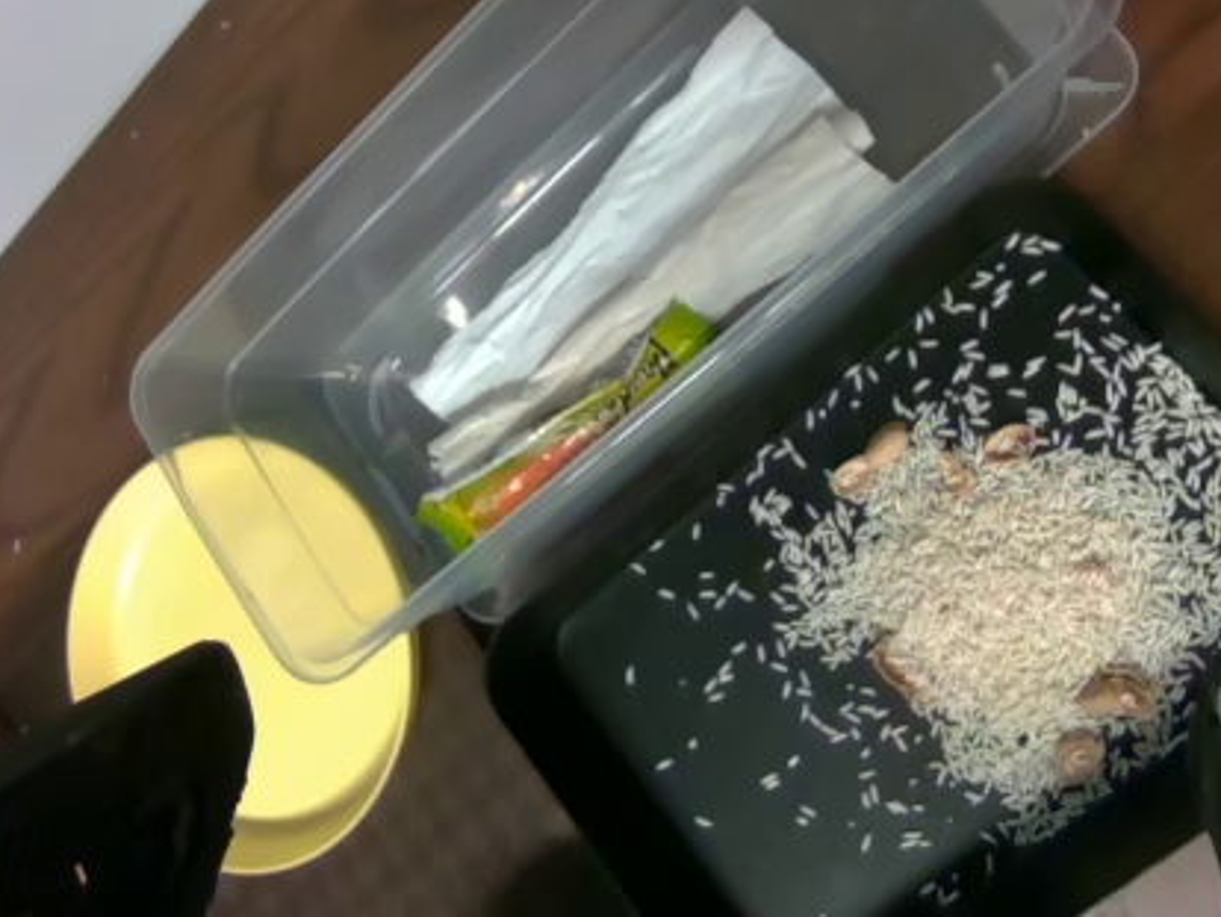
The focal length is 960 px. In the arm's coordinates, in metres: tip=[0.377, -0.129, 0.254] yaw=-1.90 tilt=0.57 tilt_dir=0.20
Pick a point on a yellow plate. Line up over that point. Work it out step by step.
Yellow plate: pixel (157, 602)
Spot straight below the gripper: (937, 523)
Gap right in the image ≈ -0.356 m
Gap up in the image ≈ -0.049 m
Image right, in the arm's axes = (cos(yaw), sin(yaw)) = (cos(-1.90), sin(-1.90)) = (-0.323, -0.946)
Image up, in the arm's axes = (-sin(yaw), cos(yaw)) = (0.946, -0.323)
Move = gap right × image right + gap up × image up = -0.356 × (-0.323, -0.946) + (-0.049) × (0.946, -0.323) = (0.069, 0.353) m
Goal = tip + move = (0.377, -0.129) + (0.069, 0.353) = (0.446, 0.224) m
Distance to move = √(0.069² + 0.353²) = 0.360 m
Lined up to begin with (within 0.02 m)? 0.360 ≥ 0.02, so no
